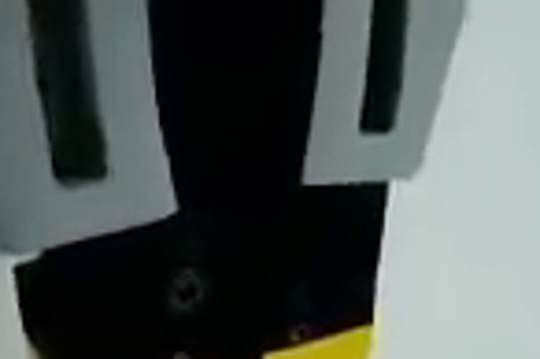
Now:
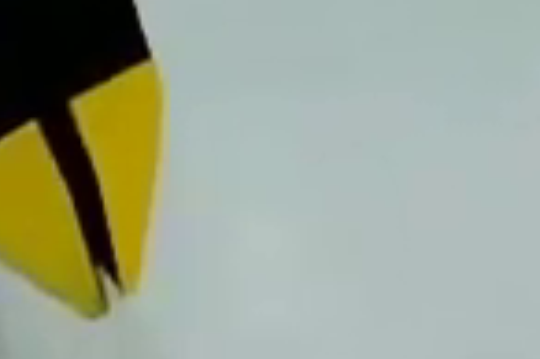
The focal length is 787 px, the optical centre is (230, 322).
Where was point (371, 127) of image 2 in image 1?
[464, 245]
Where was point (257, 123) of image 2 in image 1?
hidden
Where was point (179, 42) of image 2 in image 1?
hidden
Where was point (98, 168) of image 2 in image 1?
moved
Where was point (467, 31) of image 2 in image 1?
out of view
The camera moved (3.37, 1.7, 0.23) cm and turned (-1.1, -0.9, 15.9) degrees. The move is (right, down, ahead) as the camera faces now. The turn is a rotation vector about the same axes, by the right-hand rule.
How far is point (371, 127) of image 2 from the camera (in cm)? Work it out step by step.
Same point in image 1: (464, 245)
Lens distortion: too large to triangulate
Estimated depth ≈ 33.7 cm
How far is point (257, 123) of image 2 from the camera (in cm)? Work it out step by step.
Same point in image 1: hidden, so can't triangulate
Estimated depth ≈ 31.7 cm
